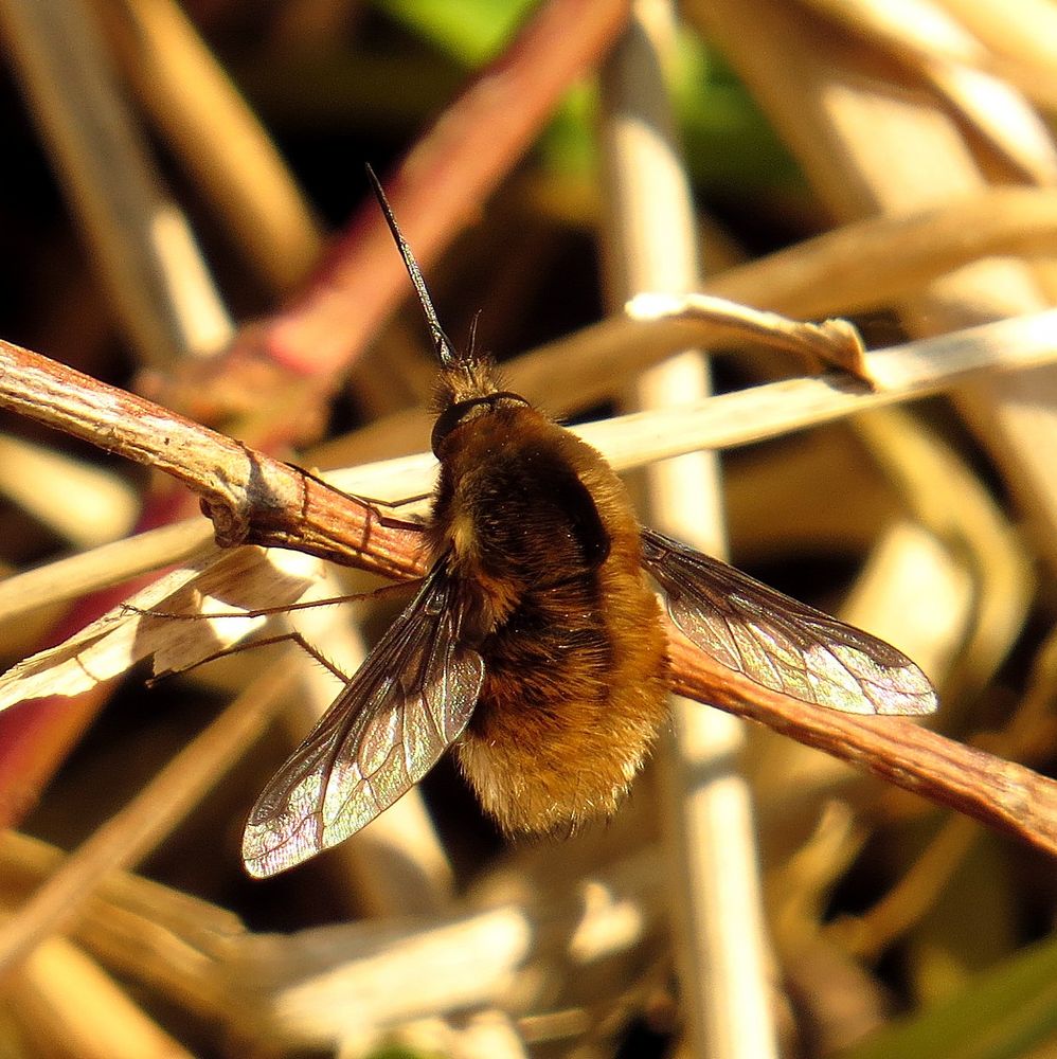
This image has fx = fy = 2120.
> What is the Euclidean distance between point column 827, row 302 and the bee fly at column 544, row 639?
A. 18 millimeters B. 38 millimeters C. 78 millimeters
A.
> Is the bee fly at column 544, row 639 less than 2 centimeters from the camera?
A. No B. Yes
A.
